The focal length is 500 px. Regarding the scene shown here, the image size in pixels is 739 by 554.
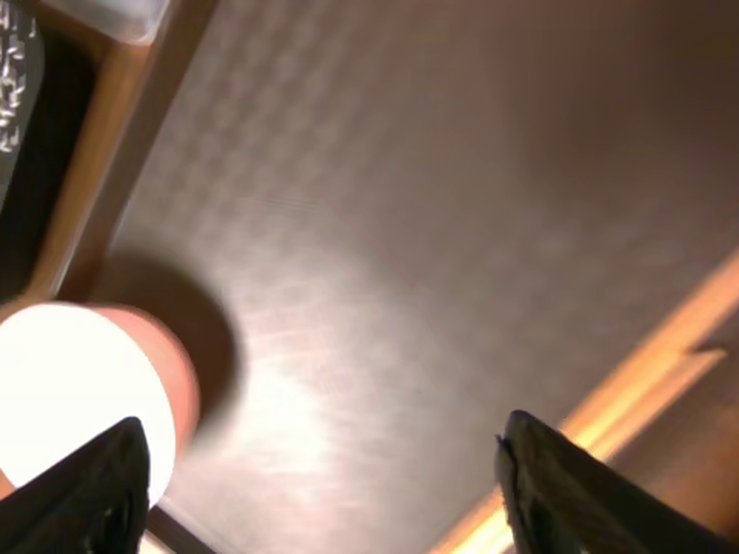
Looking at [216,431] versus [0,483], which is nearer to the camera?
[216,431]

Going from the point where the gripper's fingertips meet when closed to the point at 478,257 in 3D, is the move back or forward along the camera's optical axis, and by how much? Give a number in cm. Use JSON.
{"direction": "forward", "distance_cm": 14.7}

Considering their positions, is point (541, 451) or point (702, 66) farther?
point (702, 66)

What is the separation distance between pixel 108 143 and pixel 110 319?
0.100 metres

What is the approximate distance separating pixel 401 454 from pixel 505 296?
9.8 cm

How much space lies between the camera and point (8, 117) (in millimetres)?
273

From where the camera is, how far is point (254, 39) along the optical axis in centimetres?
24.2

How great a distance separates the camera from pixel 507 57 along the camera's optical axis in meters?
0.226

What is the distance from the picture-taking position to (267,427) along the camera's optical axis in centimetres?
27.5

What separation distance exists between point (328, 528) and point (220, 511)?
2.62 inches

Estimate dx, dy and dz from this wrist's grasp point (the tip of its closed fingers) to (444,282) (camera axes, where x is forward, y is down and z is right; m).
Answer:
(0.152, -0.032, 0.046)

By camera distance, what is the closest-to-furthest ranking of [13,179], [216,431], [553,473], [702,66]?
[553,473], [702,66], [13,179], [216,431]

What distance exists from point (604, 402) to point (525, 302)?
58mm

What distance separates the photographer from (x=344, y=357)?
0.856 feet

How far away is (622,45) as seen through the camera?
0.714 feet

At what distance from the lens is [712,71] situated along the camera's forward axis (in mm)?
214

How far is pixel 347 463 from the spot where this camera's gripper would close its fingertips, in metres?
0.188

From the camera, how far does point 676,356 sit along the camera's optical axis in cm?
23.3

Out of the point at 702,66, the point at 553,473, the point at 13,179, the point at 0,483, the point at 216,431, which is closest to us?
the point at 553,473

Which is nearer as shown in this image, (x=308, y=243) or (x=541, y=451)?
(x=541, y=451)

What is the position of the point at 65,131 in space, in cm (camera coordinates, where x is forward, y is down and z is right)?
(25.6, -8.0, -16.7)

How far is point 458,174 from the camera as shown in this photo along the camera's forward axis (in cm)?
23.7

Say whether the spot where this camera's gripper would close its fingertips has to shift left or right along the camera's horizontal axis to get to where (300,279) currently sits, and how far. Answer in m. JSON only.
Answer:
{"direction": "left", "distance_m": 0.026}

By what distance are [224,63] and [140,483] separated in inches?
8.64

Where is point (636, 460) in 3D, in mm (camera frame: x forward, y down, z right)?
(243, 85, 122)

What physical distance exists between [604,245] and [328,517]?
0.654 ft

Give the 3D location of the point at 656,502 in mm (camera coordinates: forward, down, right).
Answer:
(67, 28, 36)
